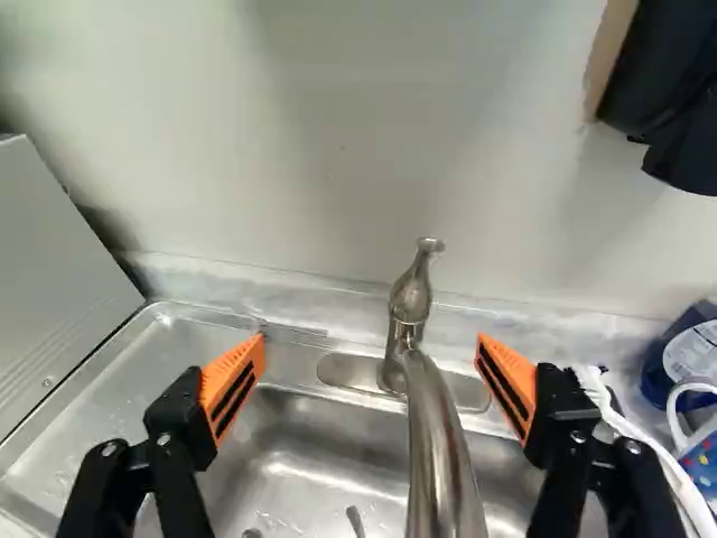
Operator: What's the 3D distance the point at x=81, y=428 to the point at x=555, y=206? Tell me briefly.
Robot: approx 67.2 cm
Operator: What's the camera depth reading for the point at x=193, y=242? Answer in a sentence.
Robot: It's about 46.1 cm away.
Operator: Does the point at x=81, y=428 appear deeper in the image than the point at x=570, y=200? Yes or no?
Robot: yes
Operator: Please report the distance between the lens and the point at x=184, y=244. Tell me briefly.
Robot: Somewhere near 46.7 cm.
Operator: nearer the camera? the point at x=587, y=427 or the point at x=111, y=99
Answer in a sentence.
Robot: I'd say the point at x=587, y=427.
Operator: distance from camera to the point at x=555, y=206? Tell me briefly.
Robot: Looks like 30.1 cm.
